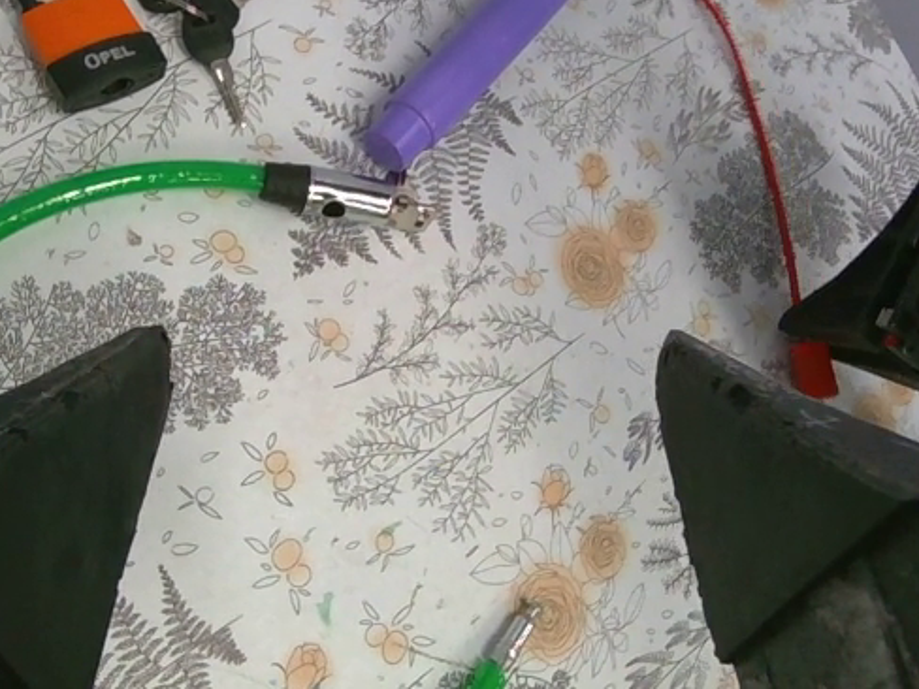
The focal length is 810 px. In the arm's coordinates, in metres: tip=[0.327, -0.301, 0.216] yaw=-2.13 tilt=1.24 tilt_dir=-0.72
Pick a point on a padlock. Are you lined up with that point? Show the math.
Padlock: at (89, 44)
Where the gripper would land if lowered straight down: (192, 442)
Error right in the image ≈ -0.060 m
Error up in the image ≈ 0.151 m
Image right, in the arm's axes = (cos(yaw), sin(yaw)) = (cos(-2.13), sin(-2.13)) = (-0.531, -0.848)
Image up, in the arm's axes = (-sin(yaw), cos(yaw)) = (0.848, -0.531)
Move = error right × image right + error up × image up = -0.060 × (-0.531, -0.848) + 0.151 × (0.848, -0.531) = (0.160, -0.029) m
Goal = tip + move = (0.327, -0.301) + (0.160, -0.029) = (0.487, -0.330) m
Distance to move = √(0.160² + (-0.029)²) = 0.163 m
Lined up (within 0.02 m)? 0.163 ≥ 0.02, so no
